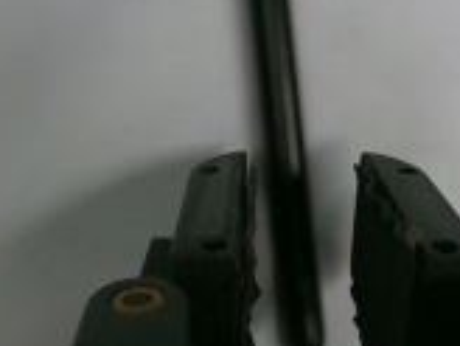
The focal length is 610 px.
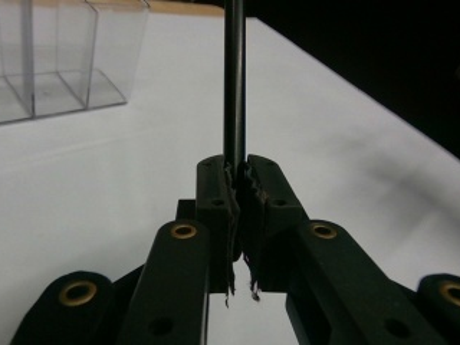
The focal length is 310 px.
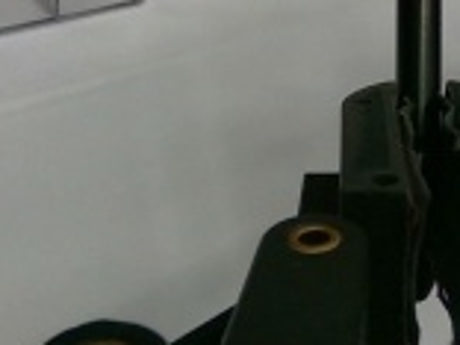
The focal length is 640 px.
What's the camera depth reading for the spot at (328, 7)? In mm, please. About 314 mm.
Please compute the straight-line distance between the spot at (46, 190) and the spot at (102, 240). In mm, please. About 25 mm.
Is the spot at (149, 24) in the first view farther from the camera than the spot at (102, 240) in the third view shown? No.
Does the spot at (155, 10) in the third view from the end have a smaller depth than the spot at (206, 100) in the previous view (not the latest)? Yes.
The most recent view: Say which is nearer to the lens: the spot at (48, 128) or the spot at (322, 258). The spot at (322, 258).
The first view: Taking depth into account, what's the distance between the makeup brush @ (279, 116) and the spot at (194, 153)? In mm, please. About 16 mm.
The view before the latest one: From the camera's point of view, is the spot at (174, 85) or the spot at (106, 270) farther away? The spot at (174, 85).
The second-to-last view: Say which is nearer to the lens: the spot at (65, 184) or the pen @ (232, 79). The pen @ (232, 79).
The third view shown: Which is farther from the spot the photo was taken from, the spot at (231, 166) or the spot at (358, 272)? The spot at (231, 166).
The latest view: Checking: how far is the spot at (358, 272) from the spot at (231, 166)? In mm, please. About 169 mm.
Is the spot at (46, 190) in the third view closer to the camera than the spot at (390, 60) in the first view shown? No.
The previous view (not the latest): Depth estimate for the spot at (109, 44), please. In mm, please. About 222 mm.
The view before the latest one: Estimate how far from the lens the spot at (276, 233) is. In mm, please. About 74 mm.
